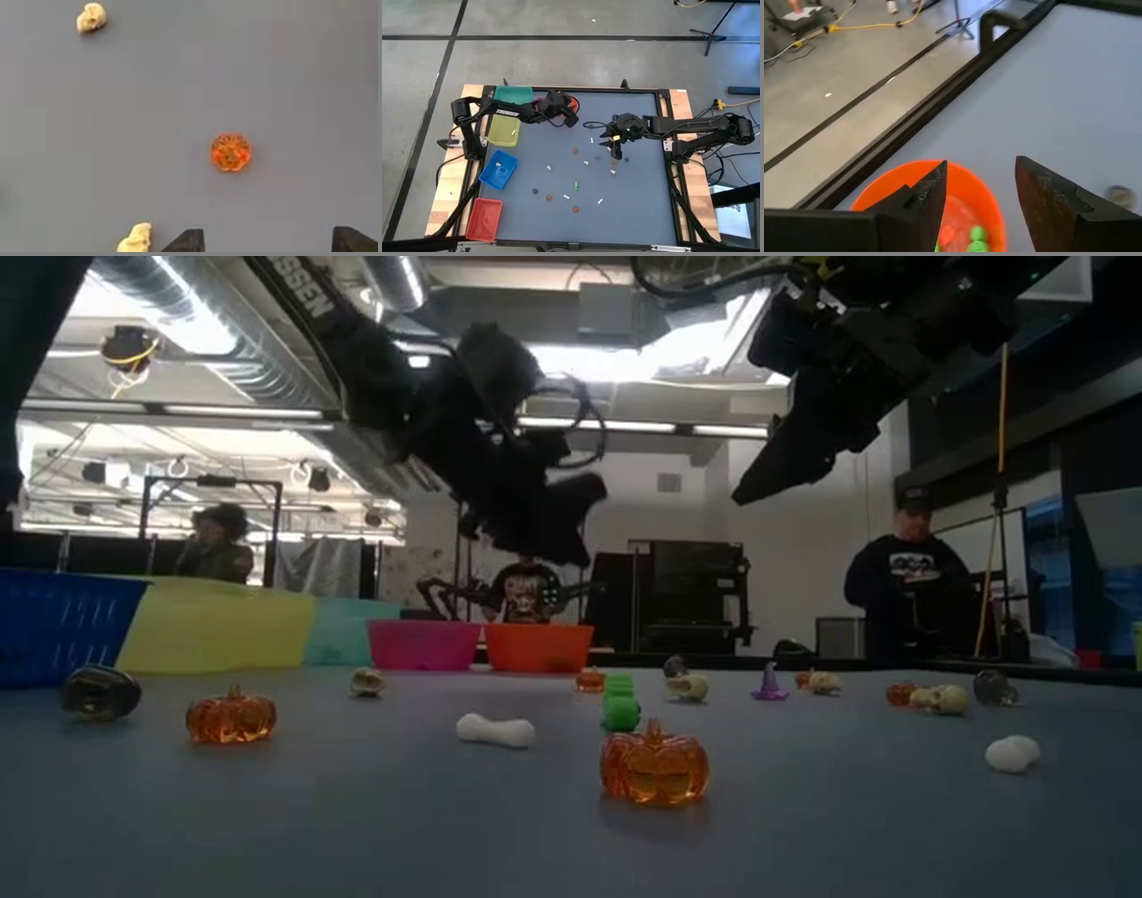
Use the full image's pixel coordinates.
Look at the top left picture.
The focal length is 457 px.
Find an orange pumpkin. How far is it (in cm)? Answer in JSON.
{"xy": [231, 151], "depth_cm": 26.6}
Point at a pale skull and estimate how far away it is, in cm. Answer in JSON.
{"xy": [136, 244], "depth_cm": 24.0}
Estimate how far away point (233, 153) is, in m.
0.27
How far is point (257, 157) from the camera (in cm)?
27.1
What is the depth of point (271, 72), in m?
0.30
